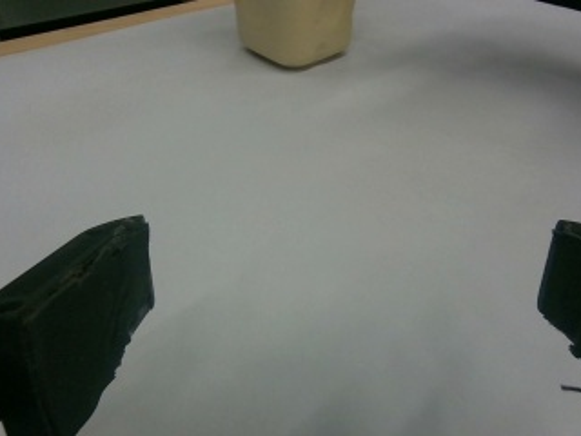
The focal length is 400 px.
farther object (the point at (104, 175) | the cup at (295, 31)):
the cup at (295, 31)
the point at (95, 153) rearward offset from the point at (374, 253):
5.9cm
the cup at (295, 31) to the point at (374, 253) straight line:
20.5cm
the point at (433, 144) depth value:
26.2cm
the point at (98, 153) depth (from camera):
25.4cm
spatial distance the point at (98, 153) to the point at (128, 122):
3.7cm
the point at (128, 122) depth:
27.9cm
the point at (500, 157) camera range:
25.2cm
